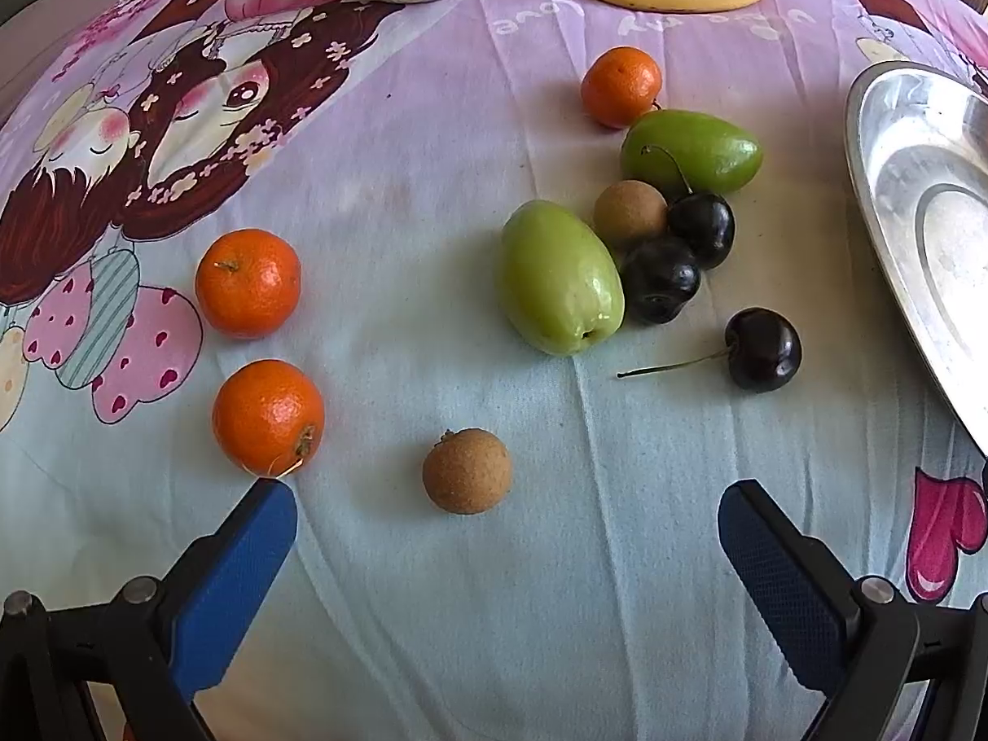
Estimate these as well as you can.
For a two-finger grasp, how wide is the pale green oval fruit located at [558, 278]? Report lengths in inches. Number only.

1.4

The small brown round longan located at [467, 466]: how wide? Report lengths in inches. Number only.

1.0

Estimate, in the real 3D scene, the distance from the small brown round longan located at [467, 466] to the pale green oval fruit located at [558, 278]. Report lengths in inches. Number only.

2.3

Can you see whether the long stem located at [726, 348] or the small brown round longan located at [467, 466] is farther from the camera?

long stem

